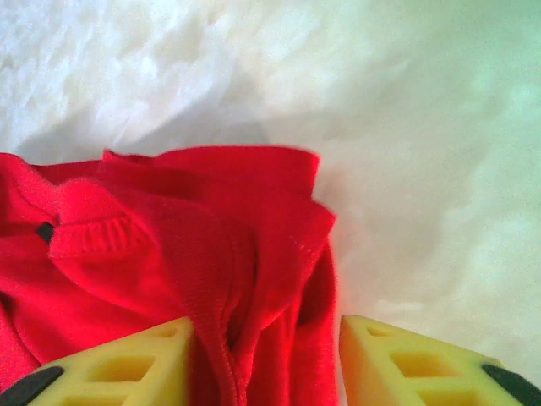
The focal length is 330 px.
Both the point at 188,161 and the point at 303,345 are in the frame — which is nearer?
the point at 303,345

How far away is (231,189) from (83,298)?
7.4 centimetres

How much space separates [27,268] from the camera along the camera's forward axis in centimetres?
14.2

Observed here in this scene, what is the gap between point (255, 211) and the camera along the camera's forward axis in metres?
0.11

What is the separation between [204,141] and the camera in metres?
0.15

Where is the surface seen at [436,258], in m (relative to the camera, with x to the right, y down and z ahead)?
(0.049, 0.015, 0.098)

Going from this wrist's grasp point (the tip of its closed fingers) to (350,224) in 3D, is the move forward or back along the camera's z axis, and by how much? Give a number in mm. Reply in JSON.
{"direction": "forward", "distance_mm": 19}

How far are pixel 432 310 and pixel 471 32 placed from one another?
8.5cm

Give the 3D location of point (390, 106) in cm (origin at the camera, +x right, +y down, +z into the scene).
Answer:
(4.0, -3.3, 11.0)

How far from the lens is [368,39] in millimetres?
117

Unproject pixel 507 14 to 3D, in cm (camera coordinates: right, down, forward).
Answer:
(6.9, -5.6, 9.7)

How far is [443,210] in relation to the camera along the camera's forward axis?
99 millimetres

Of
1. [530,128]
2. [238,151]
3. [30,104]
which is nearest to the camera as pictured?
[530,128]

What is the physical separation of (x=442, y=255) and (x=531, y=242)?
22 millimetres

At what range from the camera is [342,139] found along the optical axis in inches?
4.62

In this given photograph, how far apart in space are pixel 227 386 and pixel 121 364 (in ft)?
0.09

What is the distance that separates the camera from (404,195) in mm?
105

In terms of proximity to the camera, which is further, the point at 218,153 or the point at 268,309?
the point at 218,153

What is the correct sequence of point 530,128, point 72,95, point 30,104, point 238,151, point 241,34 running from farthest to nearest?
point 30,104 > point 72,95 > point 241,34 > point 238,151 > point 530,128

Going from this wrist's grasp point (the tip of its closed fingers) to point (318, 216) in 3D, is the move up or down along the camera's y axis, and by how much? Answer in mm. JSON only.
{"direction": "up", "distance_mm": 32}

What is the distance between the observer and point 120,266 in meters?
0.12

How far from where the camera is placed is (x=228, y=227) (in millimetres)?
106

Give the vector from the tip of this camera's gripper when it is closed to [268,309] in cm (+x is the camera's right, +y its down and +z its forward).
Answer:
(-0.1, -0.6, 0.1)

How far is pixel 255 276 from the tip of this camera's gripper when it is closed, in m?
0.02

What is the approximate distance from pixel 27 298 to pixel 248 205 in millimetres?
102

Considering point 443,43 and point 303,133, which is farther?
point 303,133
